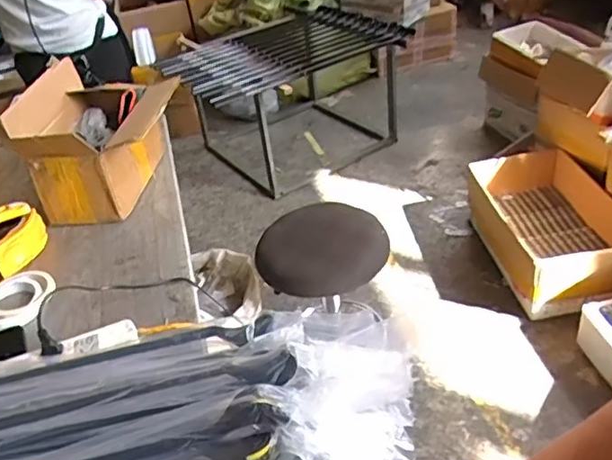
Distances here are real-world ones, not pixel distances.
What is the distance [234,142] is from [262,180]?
261 millimetres

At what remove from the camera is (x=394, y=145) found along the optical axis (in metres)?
2.141

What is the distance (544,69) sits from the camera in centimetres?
160.0

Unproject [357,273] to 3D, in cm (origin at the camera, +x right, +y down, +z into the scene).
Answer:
(11.1, 9.3, 124.2)

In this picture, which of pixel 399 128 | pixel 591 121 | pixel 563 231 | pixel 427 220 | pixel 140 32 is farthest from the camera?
pixel 140 32

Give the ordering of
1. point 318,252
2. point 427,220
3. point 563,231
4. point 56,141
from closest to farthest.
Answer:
point 56,141
point 318,252
point 563,231
point 427,220

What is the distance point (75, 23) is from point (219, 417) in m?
1.314

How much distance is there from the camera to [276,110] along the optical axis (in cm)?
248.8

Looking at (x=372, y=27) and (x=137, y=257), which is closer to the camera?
(x=137, y=257)

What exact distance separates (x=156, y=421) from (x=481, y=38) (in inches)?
82.29

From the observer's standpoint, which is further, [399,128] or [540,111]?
[399,128]

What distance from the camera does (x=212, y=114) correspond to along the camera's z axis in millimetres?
2369

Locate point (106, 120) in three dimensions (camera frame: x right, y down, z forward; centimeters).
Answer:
(-35.6, -19.6, 102.4)

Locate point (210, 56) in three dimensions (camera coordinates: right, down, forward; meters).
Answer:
(-0.346, -0.631, 2.086)

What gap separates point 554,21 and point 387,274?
842 mm

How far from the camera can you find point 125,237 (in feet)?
3.030

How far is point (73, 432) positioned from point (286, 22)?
199.3 cm

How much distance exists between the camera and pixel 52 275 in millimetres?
864

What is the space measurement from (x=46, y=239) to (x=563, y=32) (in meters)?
1.375

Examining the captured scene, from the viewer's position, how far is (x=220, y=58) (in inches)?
81.42

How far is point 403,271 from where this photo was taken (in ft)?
5.787

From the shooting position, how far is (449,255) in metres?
1.739

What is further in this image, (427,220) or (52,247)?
(427,220)
